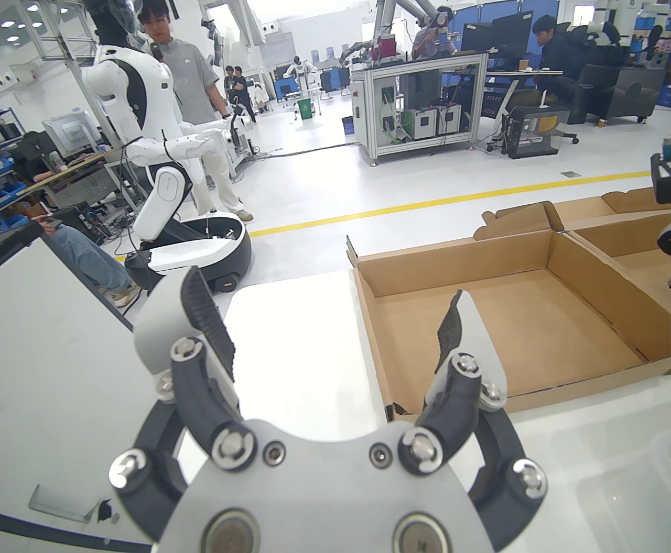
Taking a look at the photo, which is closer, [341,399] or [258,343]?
[341,399]

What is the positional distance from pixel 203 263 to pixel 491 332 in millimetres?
1415

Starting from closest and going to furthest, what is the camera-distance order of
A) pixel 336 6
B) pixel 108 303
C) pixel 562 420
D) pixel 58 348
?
1. pixel 562 420
2. pixel 58 348
3. pixel 108 303
4. pixel 336 6

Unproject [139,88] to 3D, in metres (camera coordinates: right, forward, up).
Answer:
(-0.799, 0.991, 0.817)

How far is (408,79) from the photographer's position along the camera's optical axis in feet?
8.572

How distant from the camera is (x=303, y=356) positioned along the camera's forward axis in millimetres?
366

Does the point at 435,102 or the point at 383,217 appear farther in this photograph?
the point at 435,102

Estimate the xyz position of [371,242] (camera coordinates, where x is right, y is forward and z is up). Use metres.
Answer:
(0.316, 1.783, 0.270)

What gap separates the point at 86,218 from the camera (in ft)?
7.991

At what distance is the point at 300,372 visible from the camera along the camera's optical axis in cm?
34.8

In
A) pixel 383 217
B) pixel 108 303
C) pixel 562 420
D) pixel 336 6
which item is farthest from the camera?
pixel 336 6

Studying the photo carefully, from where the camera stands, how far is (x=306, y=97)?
18.975 feet

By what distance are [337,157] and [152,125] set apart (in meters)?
2.546

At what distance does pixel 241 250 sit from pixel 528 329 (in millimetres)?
1523

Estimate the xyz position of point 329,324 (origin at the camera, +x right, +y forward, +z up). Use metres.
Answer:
(0.005, 0.403, -0.071)

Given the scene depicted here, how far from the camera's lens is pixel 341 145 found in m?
3.604

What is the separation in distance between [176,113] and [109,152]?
2579 millimetres

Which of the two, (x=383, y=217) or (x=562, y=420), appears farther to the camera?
(x=383, y=217)

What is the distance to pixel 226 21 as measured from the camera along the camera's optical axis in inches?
185.40

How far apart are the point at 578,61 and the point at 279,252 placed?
3.377m

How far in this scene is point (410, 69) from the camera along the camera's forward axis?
92.38 inches

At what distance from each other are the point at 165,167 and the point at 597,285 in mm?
1595

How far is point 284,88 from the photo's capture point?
19.161 feet
